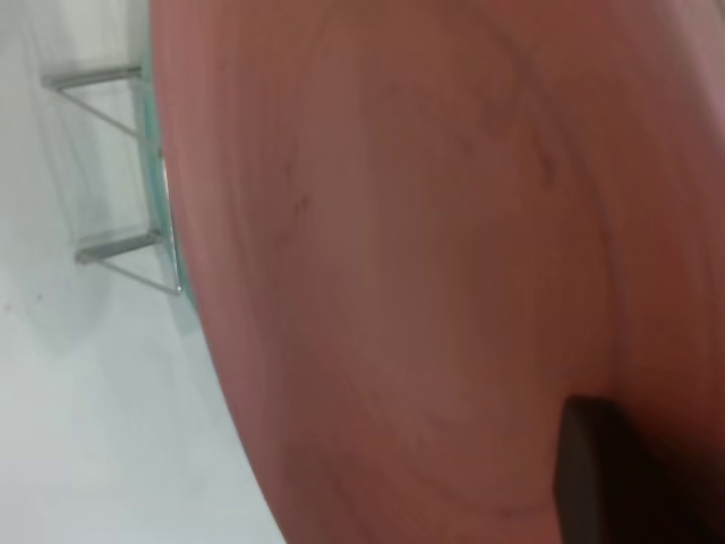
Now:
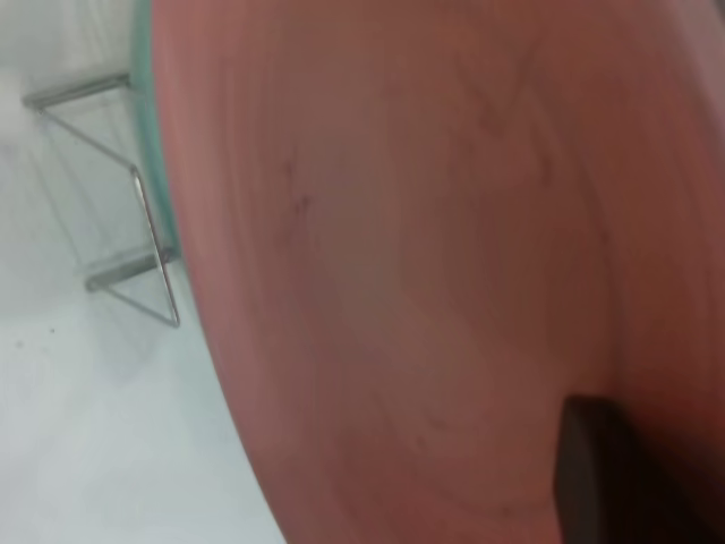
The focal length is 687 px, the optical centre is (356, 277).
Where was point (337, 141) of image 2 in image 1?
[346, 143]
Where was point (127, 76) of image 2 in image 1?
[139, 69]
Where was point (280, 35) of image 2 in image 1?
[306, 50]
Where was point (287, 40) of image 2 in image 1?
[312, 55]
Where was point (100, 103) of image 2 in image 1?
[109, 91]
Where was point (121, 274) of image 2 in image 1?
[110, 251]
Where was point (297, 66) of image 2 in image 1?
[318, 77]
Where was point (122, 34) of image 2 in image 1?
[137, 30]
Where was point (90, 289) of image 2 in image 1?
[80, 261]
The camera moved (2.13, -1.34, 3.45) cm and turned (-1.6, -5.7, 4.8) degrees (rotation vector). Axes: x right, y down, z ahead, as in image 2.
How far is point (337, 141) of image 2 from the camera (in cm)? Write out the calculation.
Match in image 1: (346, 143)
Lens distortion: small
Without the rotation = (346, 143) rotated by (1.6, 5.7, -4.8) degrees = (402, 121)
Parallax in x = 402 - 337 = 65 px
Pixels from centre = 402 - 356 = 46 px
Depth = (focal length × move right - pixels from centre × move ahead) / parallax = (687 × 2.13 - 46 × 3.45) / 65 = (1463.31 - 158.7) / 65 = 1304.61 / 65 = 20.1 cm
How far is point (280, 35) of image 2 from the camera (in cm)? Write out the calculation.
Match in image 1: (306, 50)
Lens distortion: small
Without the rotation = (306, 50) rotated by (1.6, 5.7, -4.8) degrees = (354, 32)
Parallax in x = 354 - 280 = 74 px
Pixels from centre = 354 - 356 = -2 px
Depth = (focal length × move right - pixels from centre × move ahead) / parallax = (687 × 2.13 - (-2) × 3.45) / 74 = (1463.31 - (-6.9)) / 74 = 1470.21 / 74 = 19.9 cm
